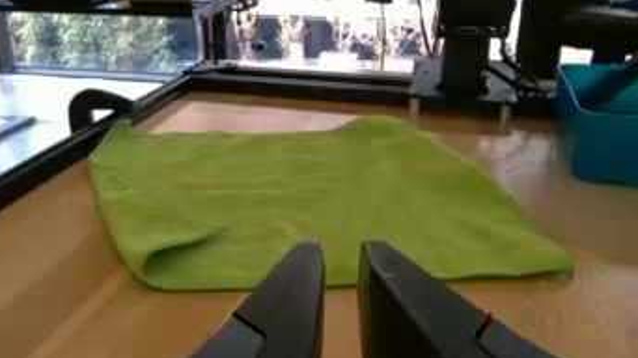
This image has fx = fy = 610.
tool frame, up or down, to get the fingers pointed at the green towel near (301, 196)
down
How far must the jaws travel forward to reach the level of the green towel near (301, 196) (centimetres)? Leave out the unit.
38.7
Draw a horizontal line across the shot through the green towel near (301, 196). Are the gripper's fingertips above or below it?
below
